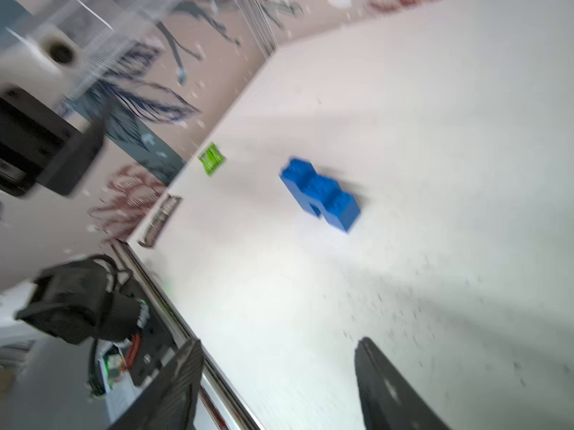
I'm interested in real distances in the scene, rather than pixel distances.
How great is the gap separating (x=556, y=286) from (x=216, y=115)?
2.554 feet

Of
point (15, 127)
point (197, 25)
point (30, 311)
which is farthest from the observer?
point (197, 25)

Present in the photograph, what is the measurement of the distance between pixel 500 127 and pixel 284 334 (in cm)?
32.9

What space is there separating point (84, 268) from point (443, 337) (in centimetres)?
43.8

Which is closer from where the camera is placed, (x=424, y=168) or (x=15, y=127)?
(x=15, y=127)

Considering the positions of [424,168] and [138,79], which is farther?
[138,79]

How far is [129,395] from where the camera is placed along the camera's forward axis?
33.4cm

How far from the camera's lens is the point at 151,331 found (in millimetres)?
373

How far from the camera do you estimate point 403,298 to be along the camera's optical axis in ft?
0.785

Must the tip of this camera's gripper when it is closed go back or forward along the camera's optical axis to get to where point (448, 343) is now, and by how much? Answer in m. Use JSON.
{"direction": "forward", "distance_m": 0.111}

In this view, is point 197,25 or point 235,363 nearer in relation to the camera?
point 235,363

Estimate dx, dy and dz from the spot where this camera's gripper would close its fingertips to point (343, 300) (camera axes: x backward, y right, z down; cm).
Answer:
(-16.9, 6.4, 3.7)

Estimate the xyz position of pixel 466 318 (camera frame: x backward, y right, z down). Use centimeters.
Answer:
(-21.0, 15.1, 8.1)

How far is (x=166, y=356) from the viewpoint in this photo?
1.121 feet

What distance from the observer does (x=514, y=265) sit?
21.3cm

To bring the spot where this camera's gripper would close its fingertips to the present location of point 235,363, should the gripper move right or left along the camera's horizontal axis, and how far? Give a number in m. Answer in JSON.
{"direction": "left", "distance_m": 0.059}

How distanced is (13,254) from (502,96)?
2.943 ft

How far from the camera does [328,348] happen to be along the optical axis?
0.248 meters

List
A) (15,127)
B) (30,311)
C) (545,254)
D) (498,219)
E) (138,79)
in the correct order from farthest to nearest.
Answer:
(138,79), (30,311), (498,219), (545,254), (15,127)

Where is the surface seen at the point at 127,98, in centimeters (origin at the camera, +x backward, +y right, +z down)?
(-57.6, -39.3, -26.8)

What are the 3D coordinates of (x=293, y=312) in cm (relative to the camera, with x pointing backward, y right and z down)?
(-28.6, 0.7, 10.6)

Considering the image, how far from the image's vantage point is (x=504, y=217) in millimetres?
234

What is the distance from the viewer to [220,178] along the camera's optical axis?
52.2 cm

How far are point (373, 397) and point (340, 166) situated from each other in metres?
0.319

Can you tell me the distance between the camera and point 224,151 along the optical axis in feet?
1.910

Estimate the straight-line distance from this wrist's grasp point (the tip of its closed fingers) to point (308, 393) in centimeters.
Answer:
18.0

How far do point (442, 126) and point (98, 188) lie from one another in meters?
0.713
